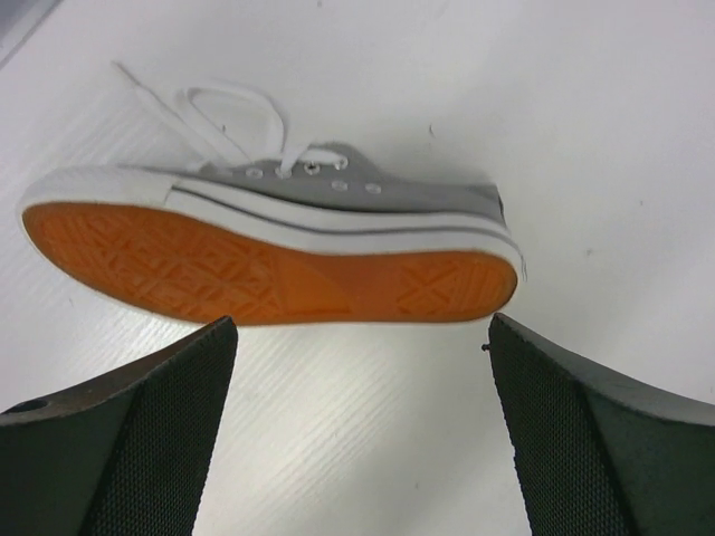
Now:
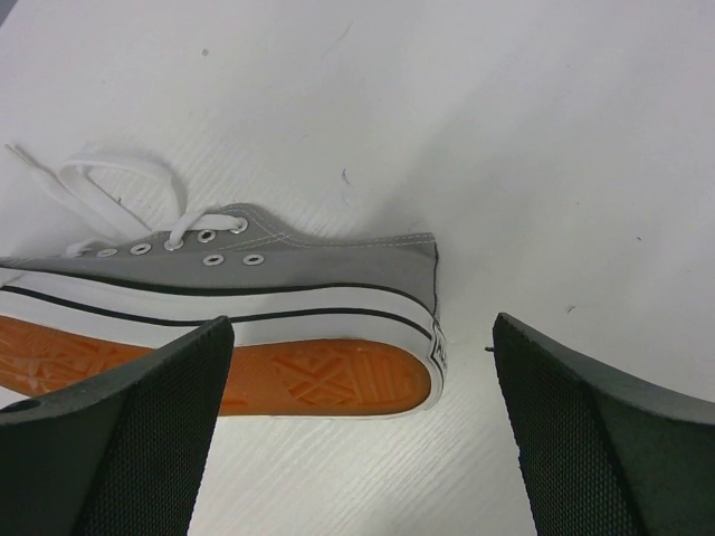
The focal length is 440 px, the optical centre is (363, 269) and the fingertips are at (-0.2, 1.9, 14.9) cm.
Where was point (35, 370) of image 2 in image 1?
[170, 268]
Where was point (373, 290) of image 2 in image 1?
[479, 218]
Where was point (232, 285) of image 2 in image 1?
[364, 207]
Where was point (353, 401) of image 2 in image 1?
[442, 309]
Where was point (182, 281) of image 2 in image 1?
[320, 201]
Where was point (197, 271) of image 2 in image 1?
[328, 194]
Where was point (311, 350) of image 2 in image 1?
[437, 260]
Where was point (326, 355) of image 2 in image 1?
[446, 264]
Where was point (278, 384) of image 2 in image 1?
[392, 291]
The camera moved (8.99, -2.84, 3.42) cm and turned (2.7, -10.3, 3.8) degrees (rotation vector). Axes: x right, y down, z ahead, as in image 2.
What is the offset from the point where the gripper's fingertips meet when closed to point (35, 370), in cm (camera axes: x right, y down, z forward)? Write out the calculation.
In image 1: (170, 268)
Lens distortion: small
With the camera's turn undone = (170, 268) rotated by (-2.7, 10.3, -3.8) degrees = (259, 298)
Shift in x = 259 - 35 = 224 px
Pixels from centre = 259 - 363 = -104 px
Depth = (focal length * move right - pixels from centre * move ahead) / shift = (440 * 8.99 - (-104) * 3.42) / 224 = (3955.6 - (-355.68)) / 224 = 4311.28 / 224 = 19.2 cm
Right of the camera ≈ -14.6 cm
Down from the camera ≈ 4.5 cm
Offset = (right, down, depth) - fingertips = (-14.6, 4.5, 19.2) - (-0.2, 1.9, 14.9) = (-14.4, 2.6, 4.3) cm
If I closed now, would that point be between the fingertips? no
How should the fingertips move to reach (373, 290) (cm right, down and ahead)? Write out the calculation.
In image 1: (479, 218)
Lens distortion: small
With the camera's turn undone = (479, 218) rotated by (-2.7, 10.3, -3.8) degrees = (565, 226)
Shift in x = 565 - 373 = 192 px
Pixels from centre = 565 - 363 = 202 px
Depth = (focal length * move right - pixels from centre * move ahead) / shift = (440 * 8.99 - 202 * 3.42) / 192 = (3955.6 - 690.84) / 192 = 3264.76 / 192 = 17.0 cm
Right of the camera = (x - centre x) * depth / focal length = (373 - 363) * 17.0 / 440 = 0.4 cm
Down from the camera = (y - centre y) * depth / focal length = (290 - 269) * 17.0 / 440 = 0.8 cm
Offset = (right, down, depth) - fingertips = (0.4, 0.8, 17.0) - (-0.2, 1.9, 14.9) = (0.6, -1.1, 2.1) cm
If I closed now, would that point be between the fingertips? no
